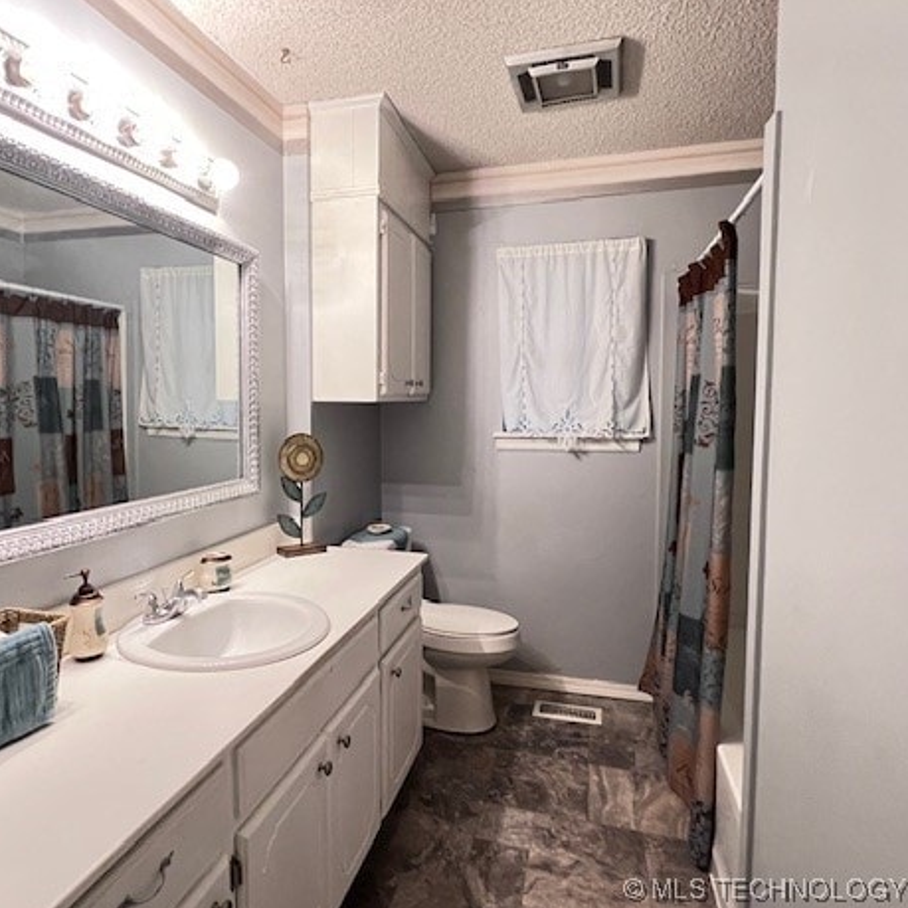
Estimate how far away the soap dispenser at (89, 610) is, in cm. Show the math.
Edge pixels: (87, 568), (82, 661)
Actual size: about 19.8 cm
Apparent size = sqrt((87 - 82)^2 + (661 - 568)^2) = 93 px
Focal length: about 600 px
Distance from the camera = focal length * actual size / apparent size = 600 * 19.8 / 93 = 127.7 cm
